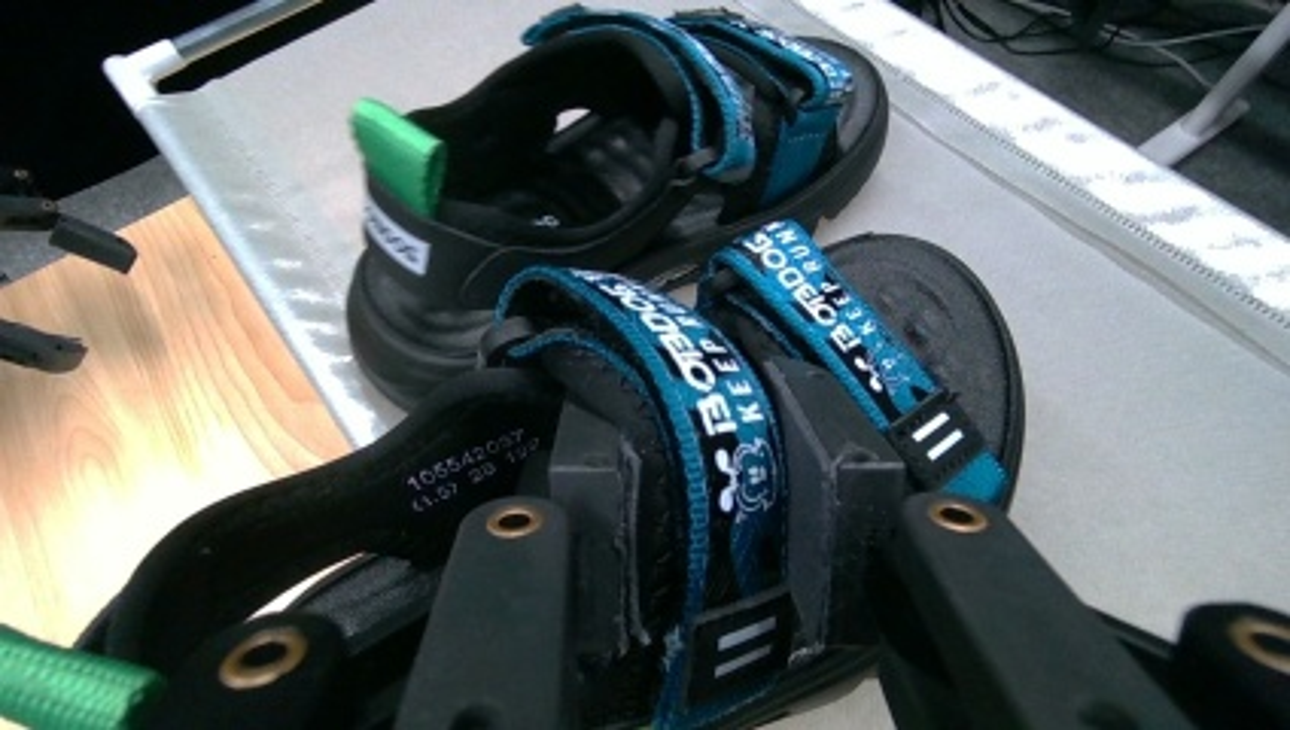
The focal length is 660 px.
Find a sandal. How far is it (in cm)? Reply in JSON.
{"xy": [664, 132], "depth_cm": 15.9}
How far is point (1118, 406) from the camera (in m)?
0.191
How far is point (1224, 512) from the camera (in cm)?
17.5
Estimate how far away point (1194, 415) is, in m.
0.189
